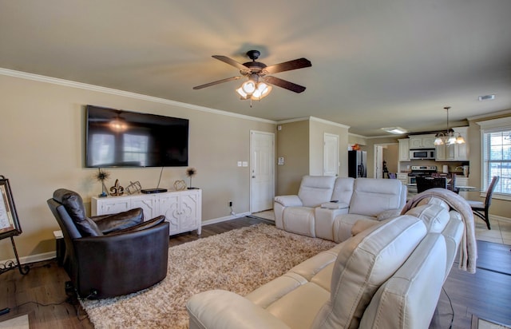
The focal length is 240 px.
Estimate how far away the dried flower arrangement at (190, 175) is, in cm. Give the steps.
Endpoints: (191, 167), (190, 188)
True size ≈ 39.2 cm
Size in pixels = √((191 − 190)² + (188 − 167)²) = 21 px
Distance = focal length × true size ÷ size in pixels = 240 × 39.2 ÷ 21 = 448.0 cm
